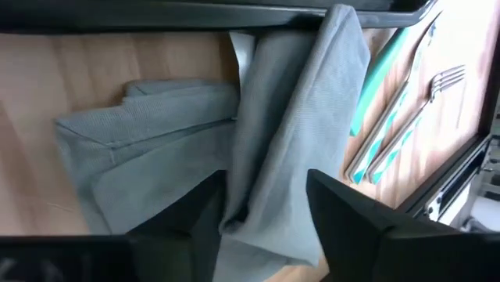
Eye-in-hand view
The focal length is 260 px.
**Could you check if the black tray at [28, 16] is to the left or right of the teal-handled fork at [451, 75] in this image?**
left

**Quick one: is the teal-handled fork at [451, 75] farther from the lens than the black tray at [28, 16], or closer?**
farther

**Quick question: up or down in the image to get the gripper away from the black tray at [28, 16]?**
down

